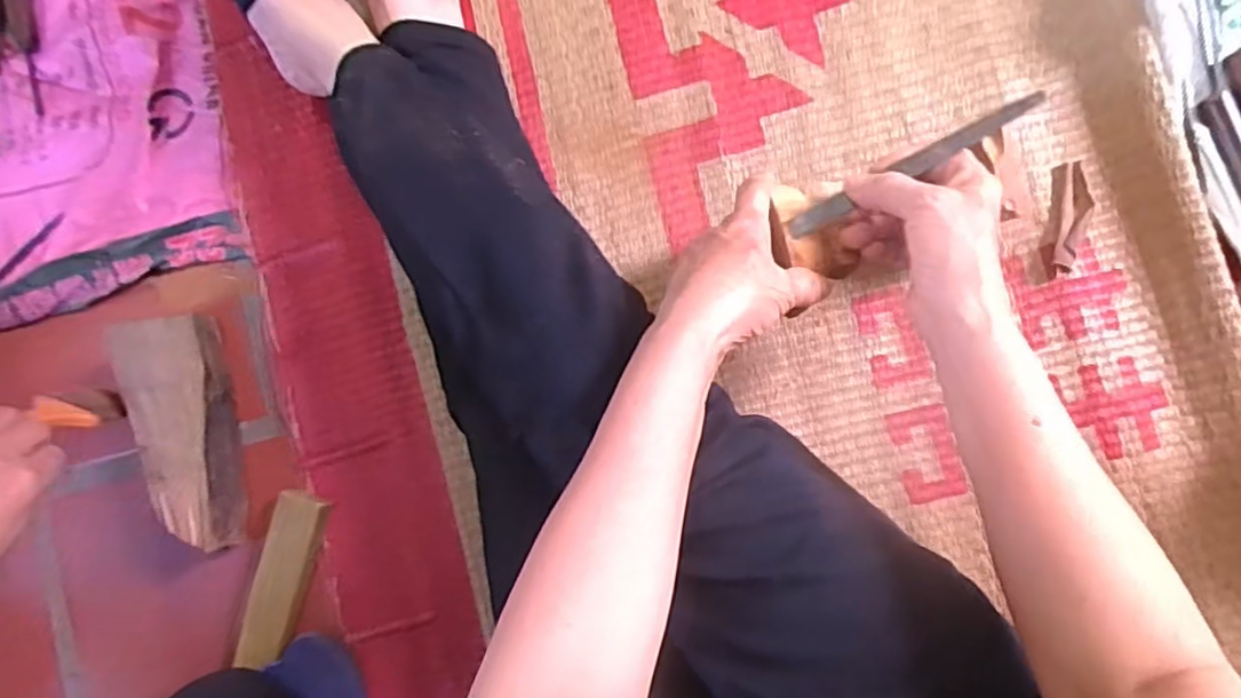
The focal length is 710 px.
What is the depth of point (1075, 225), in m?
0.528
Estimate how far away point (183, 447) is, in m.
0.566
